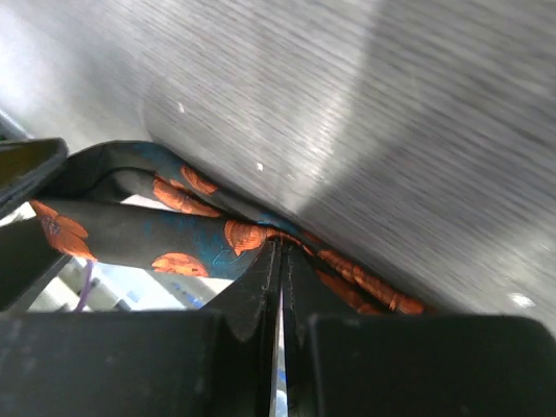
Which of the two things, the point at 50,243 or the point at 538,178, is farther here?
the point at 50,243

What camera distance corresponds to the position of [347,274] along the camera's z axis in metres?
0.129

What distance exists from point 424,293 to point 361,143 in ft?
0.171

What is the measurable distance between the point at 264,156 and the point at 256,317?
0.059 m

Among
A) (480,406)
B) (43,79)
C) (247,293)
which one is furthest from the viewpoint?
(43,79)

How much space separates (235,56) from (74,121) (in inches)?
6.45

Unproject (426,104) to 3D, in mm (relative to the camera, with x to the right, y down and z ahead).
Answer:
(28, -19, 75)

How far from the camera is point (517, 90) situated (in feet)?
0.205

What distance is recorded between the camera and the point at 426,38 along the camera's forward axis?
0.218ft

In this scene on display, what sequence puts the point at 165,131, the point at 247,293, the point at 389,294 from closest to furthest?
the point at 247,293
the point at 389,294
the point at 165,131

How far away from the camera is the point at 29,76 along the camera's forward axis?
22.8cm

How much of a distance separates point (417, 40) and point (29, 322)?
0.221ft

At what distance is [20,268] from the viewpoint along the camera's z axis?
17.0cm

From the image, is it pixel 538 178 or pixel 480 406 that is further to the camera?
pixel 538 178

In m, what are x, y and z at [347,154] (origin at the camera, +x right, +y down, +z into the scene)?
(0.017, -0.013, 0.099)

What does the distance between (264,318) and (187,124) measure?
8.6 cm

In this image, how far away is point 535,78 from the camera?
60mm

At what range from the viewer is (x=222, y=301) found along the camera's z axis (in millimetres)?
88

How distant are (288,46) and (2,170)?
4.70 inches

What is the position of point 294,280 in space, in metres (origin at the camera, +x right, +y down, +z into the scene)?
(0.004, 0.018, 0.100)

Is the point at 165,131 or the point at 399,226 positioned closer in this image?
the point at 399,226

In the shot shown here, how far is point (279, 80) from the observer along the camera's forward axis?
3.82 inches

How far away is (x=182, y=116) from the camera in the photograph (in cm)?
14.1
